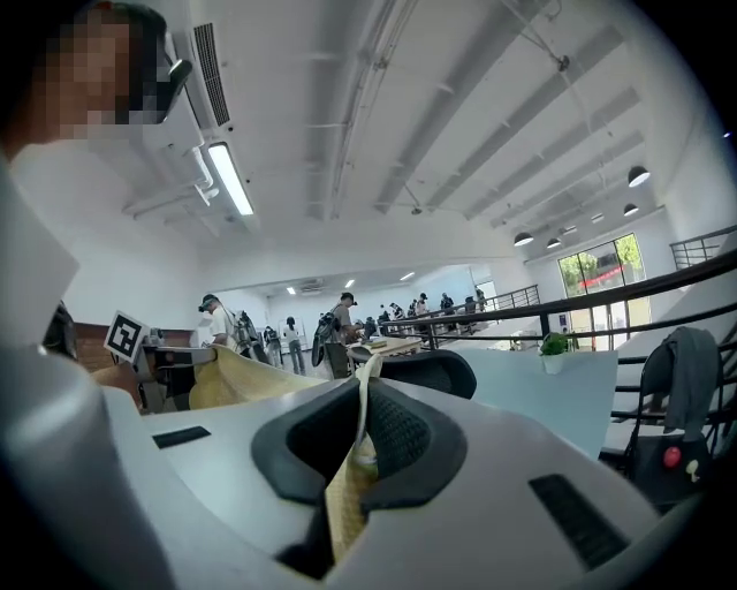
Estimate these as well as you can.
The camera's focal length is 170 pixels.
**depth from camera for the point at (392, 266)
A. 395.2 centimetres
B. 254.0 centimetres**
A. 395.2 centimetres

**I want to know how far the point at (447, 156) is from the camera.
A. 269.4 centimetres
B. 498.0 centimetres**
A. 269.4 centimetres

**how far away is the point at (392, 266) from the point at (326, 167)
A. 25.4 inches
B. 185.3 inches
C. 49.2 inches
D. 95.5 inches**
D. 95.5 inches

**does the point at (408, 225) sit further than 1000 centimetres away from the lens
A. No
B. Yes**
A. No

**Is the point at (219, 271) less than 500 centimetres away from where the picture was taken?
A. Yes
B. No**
A. Yes

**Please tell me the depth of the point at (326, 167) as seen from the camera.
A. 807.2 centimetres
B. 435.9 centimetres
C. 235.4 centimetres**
C. 235.4 centimetres

